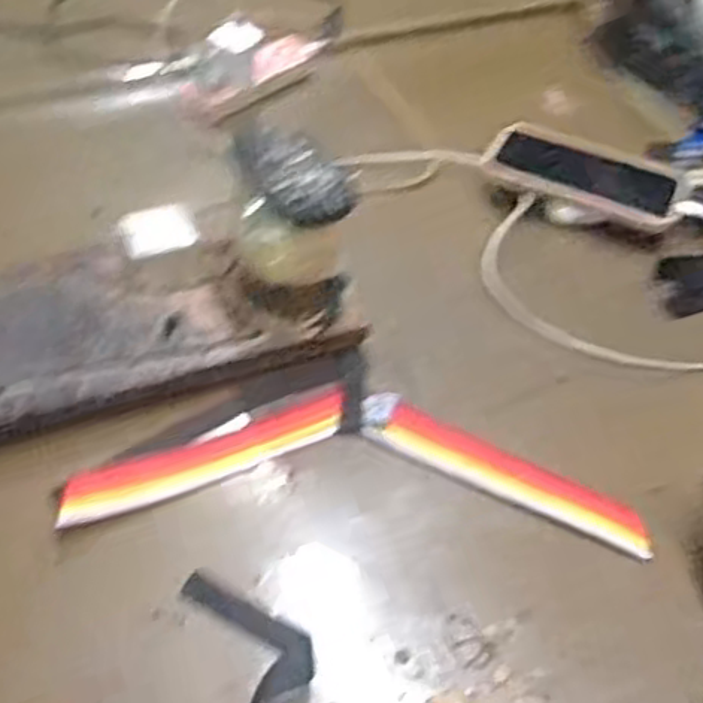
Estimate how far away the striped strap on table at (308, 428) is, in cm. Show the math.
Edges: (61, 485), (641, 516)
Physical span across the view ≈ 35.4 cm
Span in the image = √((641 - 61)² + (516 - 485)²) = 581 px
Focal length ≈ 930 px
Distance = focal length · physical span / span in the image = 930 · 35.4 / 581 = 56.7 cm
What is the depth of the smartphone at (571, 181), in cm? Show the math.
Edges: (482, 153), (679, 218)
Physical span across the view ≈ 16.6 cm
Span in the image = √((679 - 482)² + (218 - 153)²) = 207 px
Distance = focal length · physical span / span in the image = 930 · 16.6 / 207 = 74.6 cm
